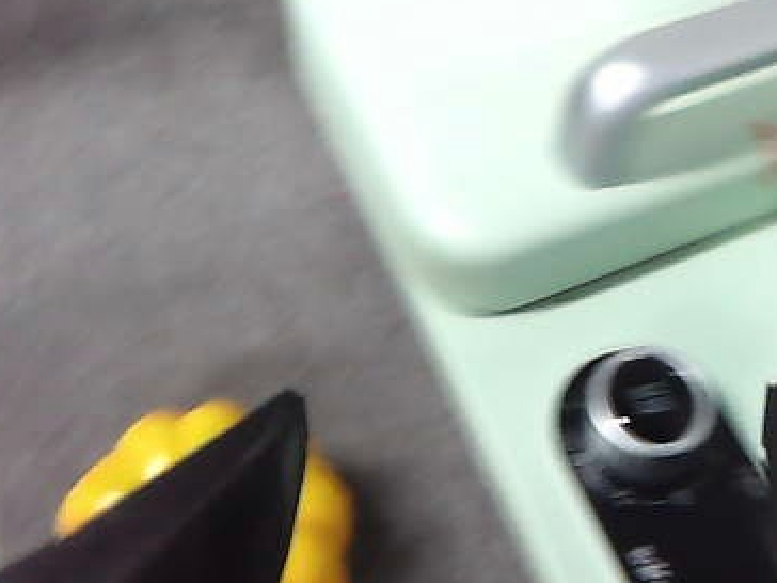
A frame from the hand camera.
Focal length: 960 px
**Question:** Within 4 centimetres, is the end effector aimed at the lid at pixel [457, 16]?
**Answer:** yes

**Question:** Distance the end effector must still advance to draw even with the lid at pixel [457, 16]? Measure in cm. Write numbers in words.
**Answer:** twenty-three centimetres

